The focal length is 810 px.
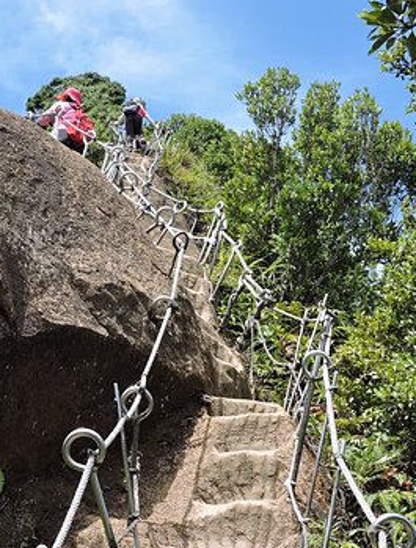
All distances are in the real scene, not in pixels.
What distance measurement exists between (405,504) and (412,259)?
2041 millimetres

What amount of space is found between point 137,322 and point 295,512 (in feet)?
5.60

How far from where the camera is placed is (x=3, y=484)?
15.0ft

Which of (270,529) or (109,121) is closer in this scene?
(270,529)

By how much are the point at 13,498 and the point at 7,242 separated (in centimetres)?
151

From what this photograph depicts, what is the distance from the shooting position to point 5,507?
460 centimetres

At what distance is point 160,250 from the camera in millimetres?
6847

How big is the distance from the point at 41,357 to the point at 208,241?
4.31m

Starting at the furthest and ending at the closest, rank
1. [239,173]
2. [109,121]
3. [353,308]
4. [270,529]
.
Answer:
1. [109,121]
2. [239,173]
3. [353,308]
4. [270,529]

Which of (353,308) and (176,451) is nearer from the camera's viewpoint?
(176,451)

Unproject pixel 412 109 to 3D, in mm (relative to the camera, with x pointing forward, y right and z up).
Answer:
(10184, 2500, 2031)

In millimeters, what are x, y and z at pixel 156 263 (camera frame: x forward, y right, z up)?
(6304, -405, 86)

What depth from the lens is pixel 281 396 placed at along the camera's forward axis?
745 centimetres

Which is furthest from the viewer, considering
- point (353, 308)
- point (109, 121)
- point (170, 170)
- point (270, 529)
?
point (109, 121)

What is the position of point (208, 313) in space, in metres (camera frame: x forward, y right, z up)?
(7.69, 0.00, -0.37)

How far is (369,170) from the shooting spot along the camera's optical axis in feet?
35.0

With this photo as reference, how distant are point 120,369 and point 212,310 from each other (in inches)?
109

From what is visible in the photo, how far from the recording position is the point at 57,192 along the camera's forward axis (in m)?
5.58

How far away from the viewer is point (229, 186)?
11.6 m

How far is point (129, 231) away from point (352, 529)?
2661mm

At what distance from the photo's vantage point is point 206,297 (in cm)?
806

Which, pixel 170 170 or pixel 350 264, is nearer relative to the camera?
pixel 350 264

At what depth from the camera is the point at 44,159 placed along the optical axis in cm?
570
